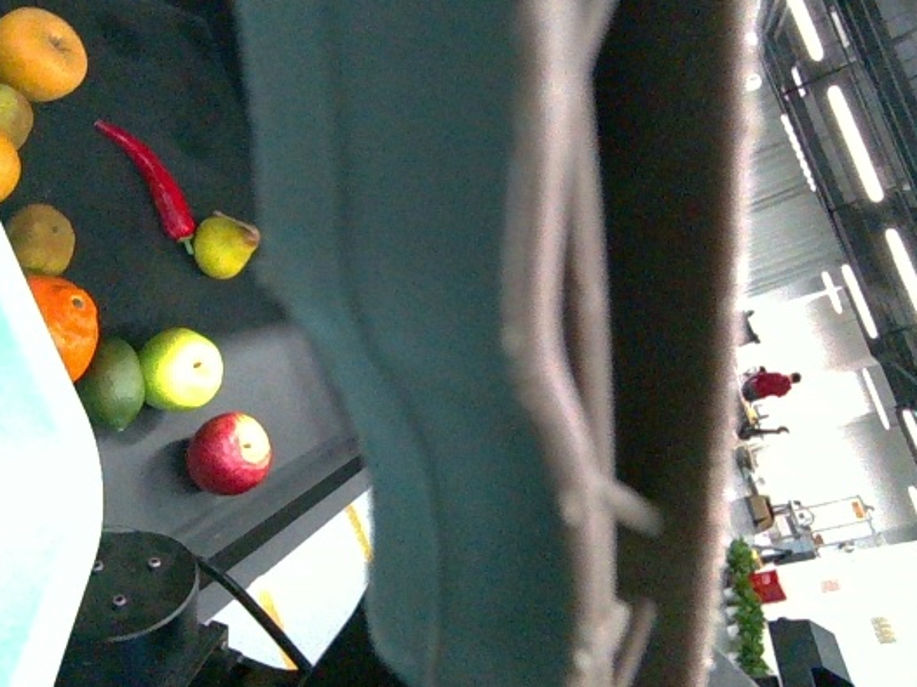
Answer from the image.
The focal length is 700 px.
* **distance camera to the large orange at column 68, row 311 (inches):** 21
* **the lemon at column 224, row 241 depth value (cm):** 78
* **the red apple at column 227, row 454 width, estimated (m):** 0.08
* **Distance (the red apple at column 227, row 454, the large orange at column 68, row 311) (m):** 0.21
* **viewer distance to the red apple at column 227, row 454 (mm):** 662
